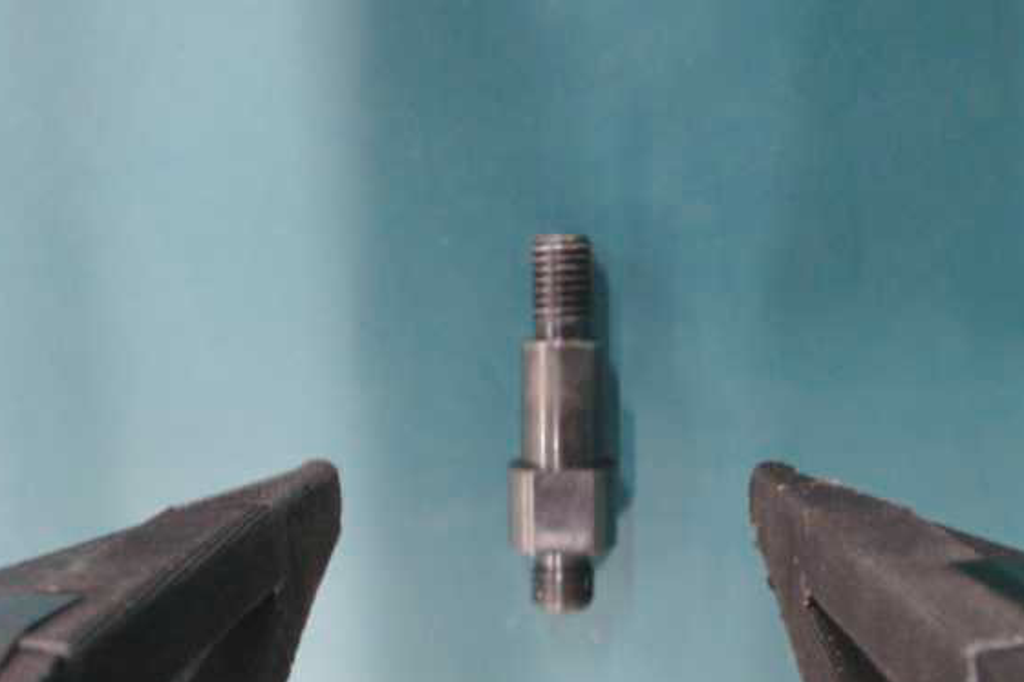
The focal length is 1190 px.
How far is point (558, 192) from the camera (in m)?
0.211
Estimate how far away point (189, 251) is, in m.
0.212
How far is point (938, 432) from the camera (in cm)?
22.4
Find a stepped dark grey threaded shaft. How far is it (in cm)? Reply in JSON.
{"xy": [560, 421], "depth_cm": 20.8}
